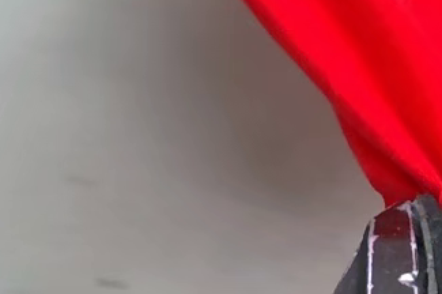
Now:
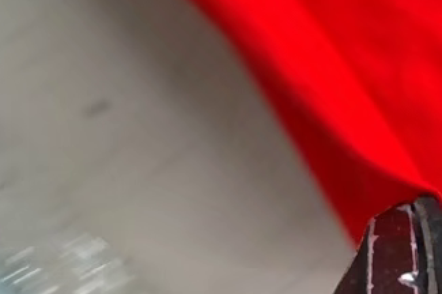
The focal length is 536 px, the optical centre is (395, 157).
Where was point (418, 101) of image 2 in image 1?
hidden
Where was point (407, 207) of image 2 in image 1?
on the gripper
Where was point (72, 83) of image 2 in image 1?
[93, 262]
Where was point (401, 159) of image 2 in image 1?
out of view
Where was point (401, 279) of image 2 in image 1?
on the gripper
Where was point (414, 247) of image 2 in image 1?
on the gripper
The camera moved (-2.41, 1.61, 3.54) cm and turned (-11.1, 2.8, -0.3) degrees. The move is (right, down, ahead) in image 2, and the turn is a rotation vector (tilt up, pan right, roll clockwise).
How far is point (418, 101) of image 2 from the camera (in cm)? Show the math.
In image 1: hidden, so can't triangulate
Estimated depth ≈ 11.4 cm
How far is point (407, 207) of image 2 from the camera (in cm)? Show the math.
In image 1: it moves with the camera, so can't triangulate
Estimated depth ≈ 8.9 cm
